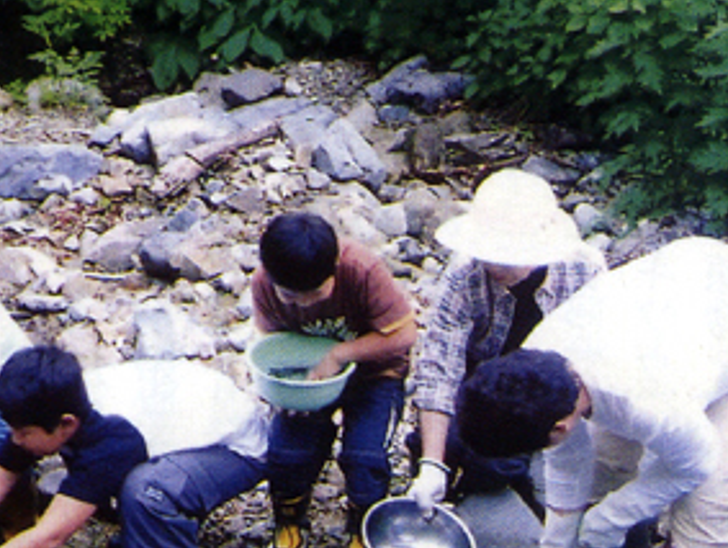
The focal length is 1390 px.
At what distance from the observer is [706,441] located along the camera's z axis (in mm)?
3151

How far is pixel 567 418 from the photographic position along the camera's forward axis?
298 cm

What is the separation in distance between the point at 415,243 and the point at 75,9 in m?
2.82

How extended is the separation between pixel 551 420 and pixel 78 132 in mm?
4402

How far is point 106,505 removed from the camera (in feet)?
11.9

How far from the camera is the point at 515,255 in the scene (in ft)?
11.6

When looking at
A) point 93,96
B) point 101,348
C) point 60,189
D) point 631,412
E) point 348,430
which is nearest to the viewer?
point 631,412

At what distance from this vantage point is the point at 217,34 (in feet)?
24.5

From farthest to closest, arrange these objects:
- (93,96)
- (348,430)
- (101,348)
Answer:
(93,96), (101,348), (348,430)

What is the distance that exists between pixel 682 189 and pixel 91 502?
9.52 feet

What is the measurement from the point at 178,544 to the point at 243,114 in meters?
3.52

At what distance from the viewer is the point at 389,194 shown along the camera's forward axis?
6120mm

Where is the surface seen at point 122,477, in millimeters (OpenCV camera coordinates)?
(-619, 520, 3500)

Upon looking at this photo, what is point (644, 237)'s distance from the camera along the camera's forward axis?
546 cm

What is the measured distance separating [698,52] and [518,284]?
1.76 metres

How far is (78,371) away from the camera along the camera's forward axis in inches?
128

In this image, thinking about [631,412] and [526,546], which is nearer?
[631,412]

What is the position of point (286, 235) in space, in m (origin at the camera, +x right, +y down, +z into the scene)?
(-0.19, -0.09, 3.39)

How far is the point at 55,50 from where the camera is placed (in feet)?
25.1

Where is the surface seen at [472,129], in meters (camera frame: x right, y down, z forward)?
(0.50, -0.67, 6.57)

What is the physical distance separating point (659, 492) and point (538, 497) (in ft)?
2.95

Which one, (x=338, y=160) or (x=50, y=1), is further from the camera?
(x=50, y=1)

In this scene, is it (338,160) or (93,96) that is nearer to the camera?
(338,160)
